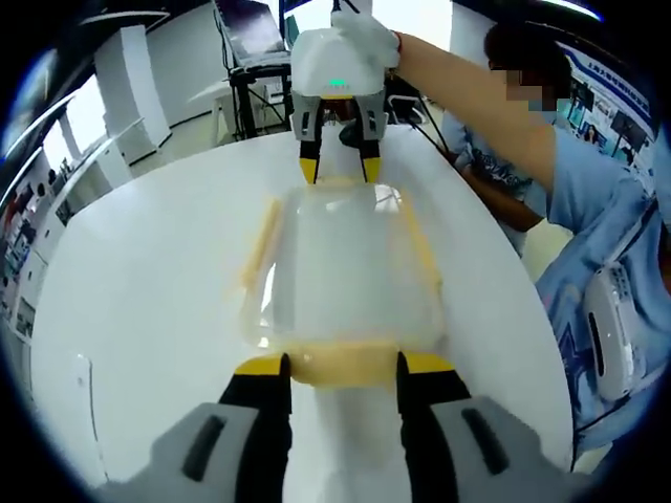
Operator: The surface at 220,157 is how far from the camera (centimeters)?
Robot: 35.4 centimeters
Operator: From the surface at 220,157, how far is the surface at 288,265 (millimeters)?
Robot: 304 millimeters
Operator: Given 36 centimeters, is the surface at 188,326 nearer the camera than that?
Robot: yes
